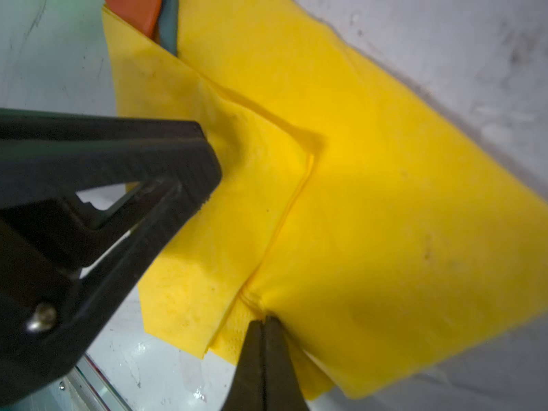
Estimate depth: the paper napkin at 399,213. [centimeters] Round it. Format: JSON

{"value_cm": 7}

Give me the range from the camera to the spot at 288,56. [centimeters] Round it. Format: JSON

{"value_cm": 8}

Checking: how far is the spot at 127,27 from my camera right now (centimeters)? Round it. Format: JSON

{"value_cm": 10}

distance the paper napkin at 399,213 and the spot at 399,45
[centimeters] Round it. Format: JSON

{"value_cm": 4}

Q: distance between the spot at 358,362 and the spot at 218,231 (centimeters)? Round it. Format: JSON

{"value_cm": 7}

